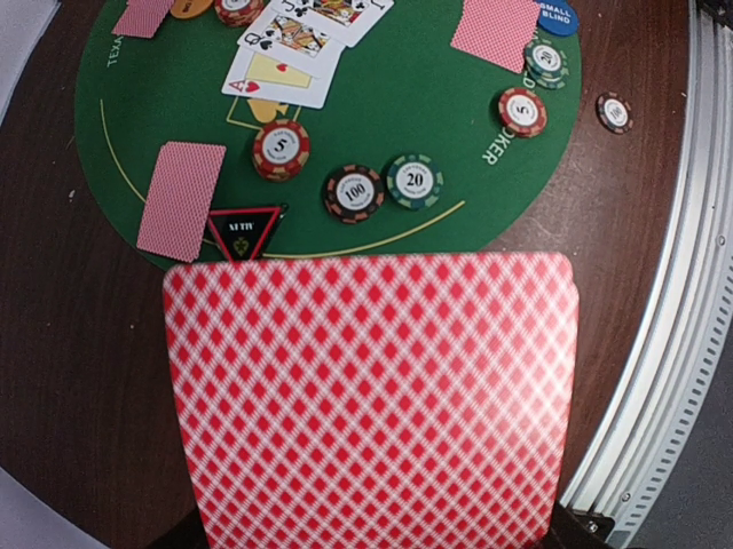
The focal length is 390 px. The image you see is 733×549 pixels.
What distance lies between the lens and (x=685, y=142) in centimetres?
28.0

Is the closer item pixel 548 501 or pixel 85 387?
pixel 548 501

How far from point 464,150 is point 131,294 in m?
0.295

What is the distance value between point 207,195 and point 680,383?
1.491 feet

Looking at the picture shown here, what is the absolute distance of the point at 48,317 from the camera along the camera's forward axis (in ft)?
0.918

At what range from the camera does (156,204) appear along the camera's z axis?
27.2 centimetres

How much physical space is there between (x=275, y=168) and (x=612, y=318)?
29.4 centimetres

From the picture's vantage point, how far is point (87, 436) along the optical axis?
0.936ft

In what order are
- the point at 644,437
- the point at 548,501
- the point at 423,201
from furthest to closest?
1. the point at 644,437
2. the point at 423,201
3. the point at 548,501

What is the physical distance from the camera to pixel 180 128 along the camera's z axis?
10.73 inches

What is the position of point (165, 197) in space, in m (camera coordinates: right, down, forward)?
(-0.168, -0.071, 0.271)

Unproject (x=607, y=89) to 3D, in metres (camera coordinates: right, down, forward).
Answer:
(0.212, -0.179, 0.278)

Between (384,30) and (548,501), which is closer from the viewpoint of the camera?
(548,501)

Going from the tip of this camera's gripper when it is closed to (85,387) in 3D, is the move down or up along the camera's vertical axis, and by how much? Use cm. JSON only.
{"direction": "down", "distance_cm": 4.2}

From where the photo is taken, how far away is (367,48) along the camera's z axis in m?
0.272

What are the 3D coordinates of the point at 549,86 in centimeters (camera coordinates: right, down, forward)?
(14.5, -16.7, 27.1)

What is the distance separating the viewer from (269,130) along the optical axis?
252 mm

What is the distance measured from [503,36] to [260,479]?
35.1 centimetres

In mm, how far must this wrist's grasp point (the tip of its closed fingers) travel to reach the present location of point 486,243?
222

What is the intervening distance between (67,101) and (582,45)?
1.656ft

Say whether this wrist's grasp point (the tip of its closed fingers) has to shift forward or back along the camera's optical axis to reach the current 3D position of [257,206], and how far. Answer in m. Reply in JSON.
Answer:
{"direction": "forward", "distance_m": 0.183}

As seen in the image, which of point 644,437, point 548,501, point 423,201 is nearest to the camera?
point 548,501

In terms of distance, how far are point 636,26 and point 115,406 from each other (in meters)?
0.635

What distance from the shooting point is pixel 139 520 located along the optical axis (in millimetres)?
290

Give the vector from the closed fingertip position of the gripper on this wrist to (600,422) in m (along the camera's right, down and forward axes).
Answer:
(0.200, 0.070, 0.198)

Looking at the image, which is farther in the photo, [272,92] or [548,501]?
[272,92]

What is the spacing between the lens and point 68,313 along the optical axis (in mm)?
280
